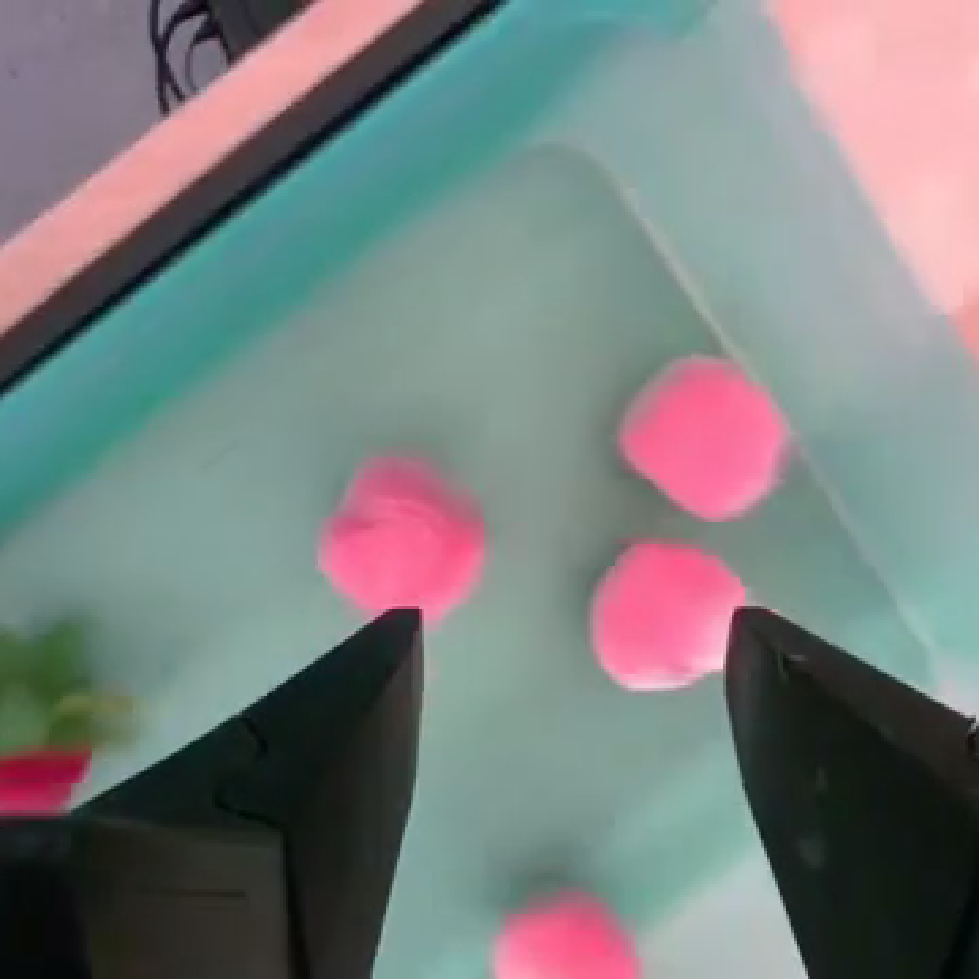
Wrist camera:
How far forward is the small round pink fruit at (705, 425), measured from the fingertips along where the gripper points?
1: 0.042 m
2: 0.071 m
2
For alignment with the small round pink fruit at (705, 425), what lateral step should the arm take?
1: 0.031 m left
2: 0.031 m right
2
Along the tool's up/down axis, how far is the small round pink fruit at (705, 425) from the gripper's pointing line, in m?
0.010 m up.
